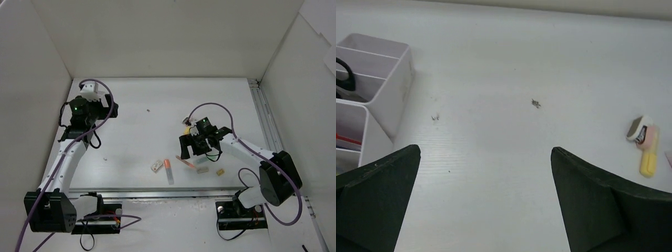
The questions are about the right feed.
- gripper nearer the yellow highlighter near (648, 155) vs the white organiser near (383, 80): white organiser
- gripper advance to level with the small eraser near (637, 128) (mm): 188
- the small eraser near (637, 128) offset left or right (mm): 297 right
